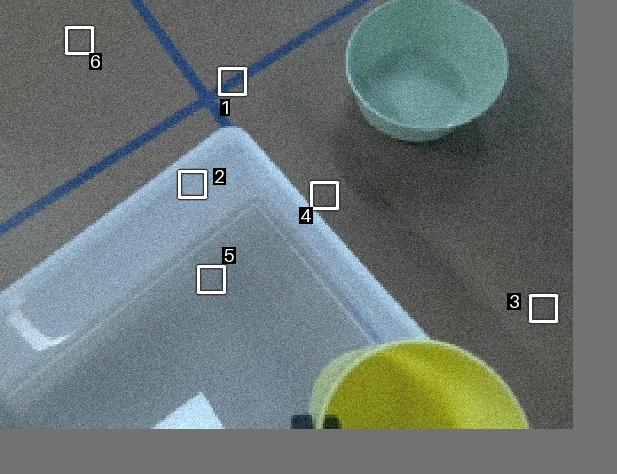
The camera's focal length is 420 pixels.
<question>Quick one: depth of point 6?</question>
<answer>39.6 cm or so.</answer>
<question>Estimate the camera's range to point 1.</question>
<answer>The depth is 37.1 cm.</answer>
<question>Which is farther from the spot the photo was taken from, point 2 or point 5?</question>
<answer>That's point 5.</answer>
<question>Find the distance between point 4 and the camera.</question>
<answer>Roughly 33.5 cm.</answer>
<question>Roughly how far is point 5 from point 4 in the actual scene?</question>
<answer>Around 11.1 cm.</answer>
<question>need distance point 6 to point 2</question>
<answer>Around 23.9 cm, point to point.</answer>
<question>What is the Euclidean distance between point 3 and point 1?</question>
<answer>Around 30.7 cm.</answer>
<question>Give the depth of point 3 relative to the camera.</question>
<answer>I'd say 29.9 cm.</answer>
